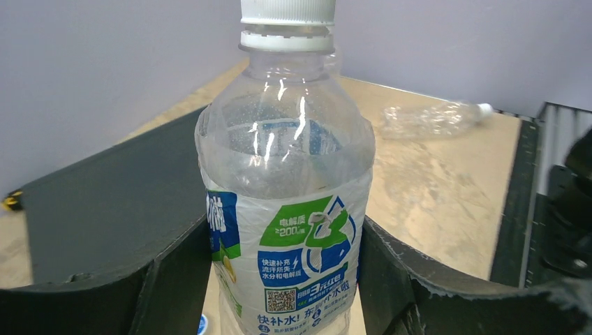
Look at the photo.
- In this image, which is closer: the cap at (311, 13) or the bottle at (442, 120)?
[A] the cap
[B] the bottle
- A
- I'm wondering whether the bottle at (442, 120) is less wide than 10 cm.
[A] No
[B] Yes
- B
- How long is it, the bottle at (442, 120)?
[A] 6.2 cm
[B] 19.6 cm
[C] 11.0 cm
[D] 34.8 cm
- B
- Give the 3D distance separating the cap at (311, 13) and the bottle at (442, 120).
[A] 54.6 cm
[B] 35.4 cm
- A
